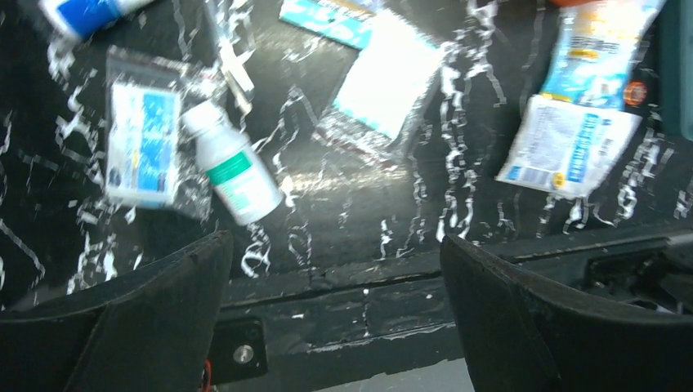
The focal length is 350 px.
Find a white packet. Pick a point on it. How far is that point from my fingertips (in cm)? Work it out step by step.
Where the fingertips would meet: pixel (334, 241), depth ≈ 14.9 cm
White packet: pixel (574, 138), depth ≈ 35.4 cm
Ahead = object depth − fingertip depth = 35.4 − 14.9 = 20.5 cm
Right of the fingertips ≈ 24.0 cm
Down from the fingertips ≈ -8.0 cm
Straight-line distance = √(ahead² + right² + down²) = √(20.5² + 24.0² + (-8.0)²) = 32.6 cm
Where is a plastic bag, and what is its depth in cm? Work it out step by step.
Position in the image: (157, 86)
Edges: (148, 207), (169, 60)
Apparent span = √((169 − 148)² + (207 − 60)²) = 148 px
Actual span ≈ 12.2 cm
Distance from the camera = focal length × actual span / apparent span = 350 × 12.2 / 148 = 28.9 cm
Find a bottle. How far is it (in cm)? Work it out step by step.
Position in the image: (246, 189)
Edges: (193, 107), (265, 214)
Apparent span = √((265 − 193)² + (214 − 107)²) = 129 px
Actual span ≈ 9.9 cm
Distance from the camera = focal length × actual span / apparent span = 350 × 9.9 / 129 = 26.9 cm
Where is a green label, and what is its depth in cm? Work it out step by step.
Position in the image: (237, 163)
Edges: (210, 180), (248, 158)
Apparent span = √((248 − 210)² + (180 − 158)²) = 44 px
Actual span ≈ 3.4 cm
Distance from the camera = focal length × actual span / apparent span = 350 × 3.4 / 44 = 27.0 cm
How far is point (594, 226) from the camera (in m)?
0.43
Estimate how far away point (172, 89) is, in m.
0.29
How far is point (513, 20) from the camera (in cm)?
33.8
